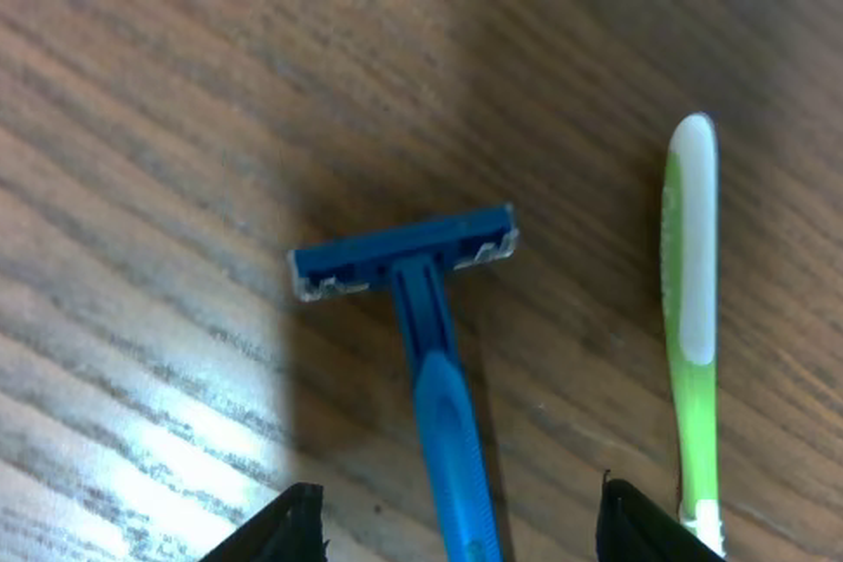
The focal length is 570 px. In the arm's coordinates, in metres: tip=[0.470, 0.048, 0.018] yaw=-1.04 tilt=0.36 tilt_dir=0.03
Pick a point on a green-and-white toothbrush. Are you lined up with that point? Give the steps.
Green-and-white toothbrush: pixel (691, 297)
Going straight down, the gripper lands at: (433, 484)
Error right in the image ≈ 0.053 m
Error up in the image ≈ 0.035 m
Image right, in the arm's axes = (cos(yaw), sin(yaw)) = (cos(-1.04), sin(-1.04)) = (0.506, -0.862)
Image up, in the arm's axes = (-sin(yaw), cos(yaw)) = (0.862, 0.506)
Move = error right × image right + error up × image up = 0.053 × (0.506, -0.862) + 0.035 × (0.862, 0.506) = (0.057, -0.028) m
Target = tip + move = (0.470, 0.048) + (0.057, -0.028) = (0.527, 0.020) m
Distance to move = √(0.057² + (-0.028)²) = 0.064 m
Lined up (within 0.02 m)? 0.064 ≥ 0.02, so no
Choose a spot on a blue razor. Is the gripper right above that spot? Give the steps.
Blue razor: pixel (448, 391)
Going straight down, the gripper lands at: (433, 484)
Error right in the image ≈ 0.002 m
Error up in the image ≈ 0.019 m
Image right, in the arm's axes = (cos(yaw), sin(yaw)) = (cos(-1.04), sin(-1.04)) = (0.506, -0.862)
Image up, in the arm's axes = (-sin(yaw), cos(yaw)) = (0.862, 0.506)
Move = error right × image right + error up × image up = 0.002 × (0.506, -0.862) + 0.019 × (0.862, 0.506) = (0.017, 0.008) m
Target = tip + move = (0.470, 0.048) + (0.017, 0.008) = (0.487, 0.056) m
Distance to move = √(0.017² + 0.008²) = 0.019 m
Lined up (within 0.02 m)? 0.019 < 0.02, so yes
